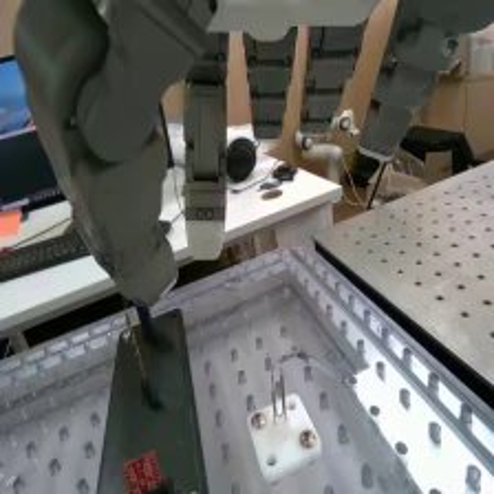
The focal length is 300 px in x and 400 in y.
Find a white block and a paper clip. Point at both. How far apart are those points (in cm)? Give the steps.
White block: at (276, 450), depth ≈ 18.8 cm
Paper clip: at (283, 395), depth ≈ 21.5 cm
Gap across the image ≈ 1.8 cm
Depth gap = 21.5 − 18.8 = 2.7 cm
Distance = √(gap across the image² + depth gap²) = √(1.8² + 2.7²) = 3.2 cm
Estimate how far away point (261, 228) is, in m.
0.714
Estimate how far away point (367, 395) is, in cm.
21.4
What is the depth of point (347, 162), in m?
3.107
